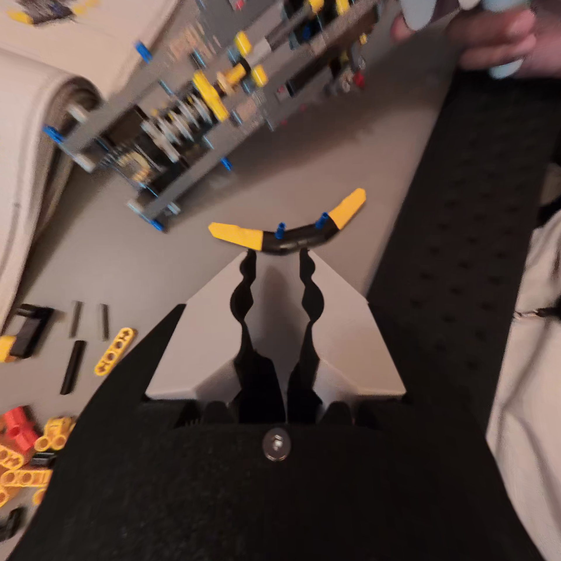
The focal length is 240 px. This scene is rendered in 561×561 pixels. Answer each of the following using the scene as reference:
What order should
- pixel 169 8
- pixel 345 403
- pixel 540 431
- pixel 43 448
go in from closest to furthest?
pixel 345 403 → pixel 43 448 → pixel 540 431 → pixel 169 8

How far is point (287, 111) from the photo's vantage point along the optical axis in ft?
0.491

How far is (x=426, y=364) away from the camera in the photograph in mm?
71

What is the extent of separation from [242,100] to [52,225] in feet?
0.498

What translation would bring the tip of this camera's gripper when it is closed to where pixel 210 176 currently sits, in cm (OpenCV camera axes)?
(-5.5, -6.6, 3.0)

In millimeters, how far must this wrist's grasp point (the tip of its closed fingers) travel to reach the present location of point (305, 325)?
52

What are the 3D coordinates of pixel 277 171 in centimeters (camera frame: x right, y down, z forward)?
(-0.3, -8.9, 19.1)

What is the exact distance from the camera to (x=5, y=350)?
137 millimetres

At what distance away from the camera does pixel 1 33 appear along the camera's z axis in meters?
0.179

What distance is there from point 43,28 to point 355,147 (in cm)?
26.4

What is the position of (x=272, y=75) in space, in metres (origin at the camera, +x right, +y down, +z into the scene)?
(-0.005, -0.118, 0.135)

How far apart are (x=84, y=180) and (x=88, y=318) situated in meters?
0.100

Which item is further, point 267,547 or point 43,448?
point 43,448

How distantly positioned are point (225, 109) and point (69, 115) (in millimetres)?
105

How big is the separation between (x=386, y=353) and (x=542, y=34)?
0.290 m

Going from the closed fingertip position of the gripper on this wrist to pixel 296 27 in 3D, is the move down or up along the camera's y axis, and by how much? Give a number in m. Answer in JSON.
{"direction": "up", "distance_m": 0.134}

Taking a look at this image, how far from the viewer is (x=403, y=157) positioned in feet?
0.686

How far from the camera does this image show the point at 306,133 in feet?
0.661

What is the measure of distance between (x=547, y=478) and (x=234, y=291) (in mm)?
243

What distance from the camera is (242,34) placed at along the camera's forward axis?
0.402 ft

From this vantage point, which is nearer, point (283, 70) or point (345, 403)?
point (345, 403)

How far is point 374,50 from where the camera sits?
230mm

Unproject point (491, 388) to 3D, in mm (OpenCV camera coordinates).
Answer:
(138, 70, 154)

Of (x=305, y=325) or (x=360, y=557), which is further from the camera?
(x=305, y=325)

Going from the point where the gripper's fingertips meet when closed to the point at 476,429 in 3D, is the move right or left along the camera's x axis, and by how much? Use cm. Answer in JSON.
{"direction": "right", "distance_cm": 4.7}

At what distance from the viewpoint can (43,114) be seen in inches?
5.35

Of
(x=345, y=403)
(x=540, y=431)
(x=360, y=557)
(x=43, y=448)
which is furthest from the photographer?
(x=540, y=431)
